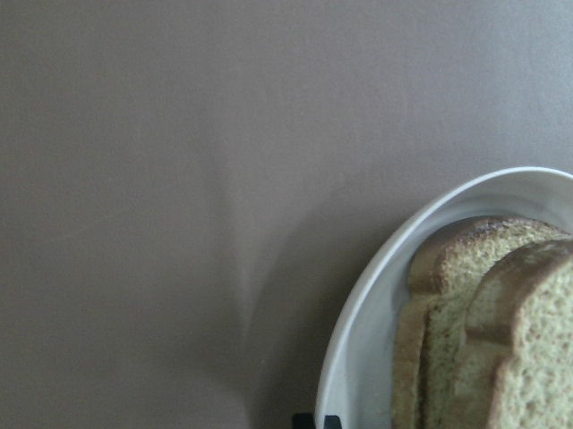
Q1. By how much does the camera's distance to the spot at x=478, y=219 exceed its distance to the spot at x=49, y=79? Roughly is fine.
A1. By about 0.03 m.

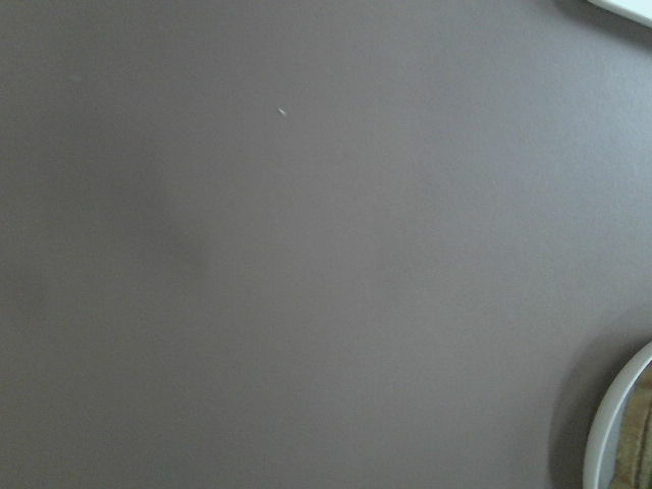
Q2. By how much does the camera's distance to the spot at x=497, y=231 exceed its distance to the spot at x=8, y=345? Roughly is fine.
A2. By about 0.08 m.

